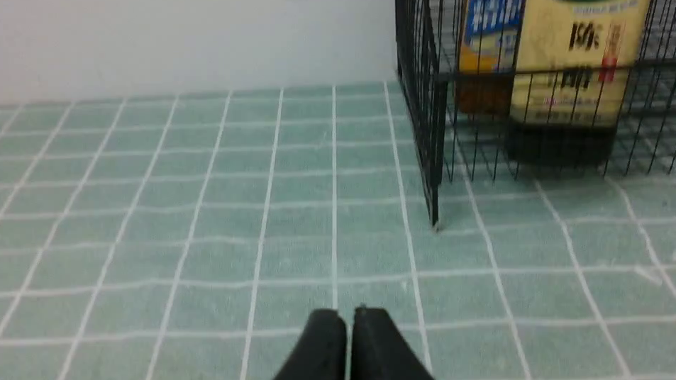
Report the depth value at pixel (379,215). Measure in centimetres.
43.8 centimetres
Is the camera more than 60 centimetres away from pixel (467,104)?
no
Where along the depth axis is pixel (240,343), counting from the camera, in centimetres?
34.9 centimetres
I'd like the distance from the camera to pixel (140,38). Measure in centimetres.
57.4 centimetres
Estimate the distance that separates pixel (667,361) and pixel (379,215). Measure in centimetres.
19.1 centimetres
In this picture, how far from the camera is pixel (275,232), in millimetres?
428 millimetres
